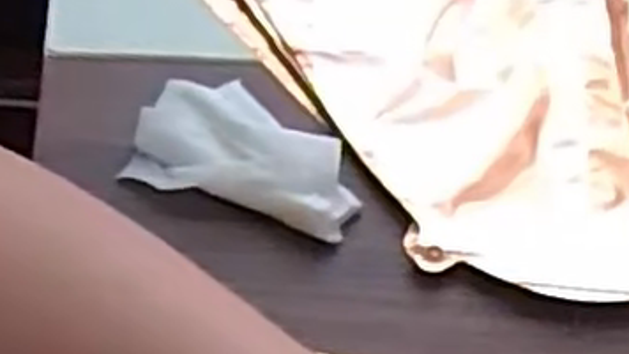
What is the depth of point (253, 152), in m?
0.405
